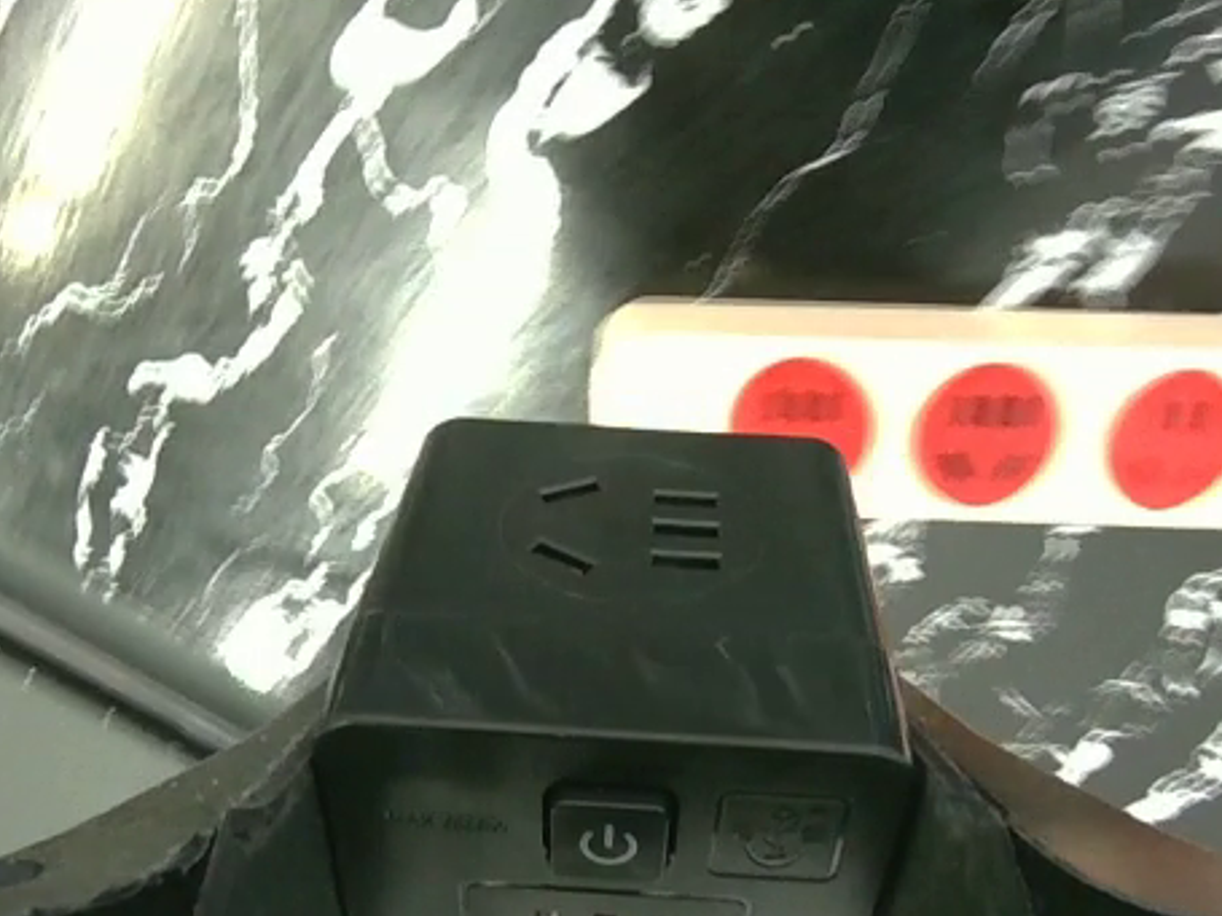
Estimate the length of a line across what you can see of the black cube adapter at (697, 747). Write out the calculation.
Physical size: about 5.5 cm
Endpoints: (328, 725), (909, 761)
Size in the image = sqrt((909 - 328)^2 + (761 - 725)^2) = 582 px
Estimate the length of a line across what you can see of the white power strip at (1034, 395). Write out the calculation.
Physical size: about 5.0 cm
Endpoints: (1031, 521), (1037, 311)
Size in the image = sqrt((1037 - 1031)^2 + (521 - 311)^2) = 210 px
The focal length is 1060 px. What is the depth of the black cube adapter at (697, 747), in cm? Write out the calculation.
Distance from the camera = focal length * physical size / size in the image = 1060 * 5.5 / 582 = 10.0 cm
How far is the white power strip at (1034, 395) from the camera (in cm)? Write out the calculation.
Distance from the camera = focal length * physical size / size in the image = 1060 * 5.0 / 210 = 25.2 cm
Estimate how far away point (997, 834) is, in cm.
8.2
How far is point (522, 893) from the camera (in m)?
0.11
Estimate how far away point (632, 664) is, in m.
0.10
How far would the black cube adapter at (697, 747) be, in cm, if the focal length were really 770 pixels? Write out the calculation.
Distance from the camera = focal length * physical size / size in the image = 770 * 5.5 / 582 = 7.3 cm
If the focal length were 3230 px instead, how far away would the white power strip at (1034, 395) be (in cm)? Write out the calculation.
Distance from the camera = focal length * physical size / size in the image = 3230 * 5.0 / 210 = 76.9 cm
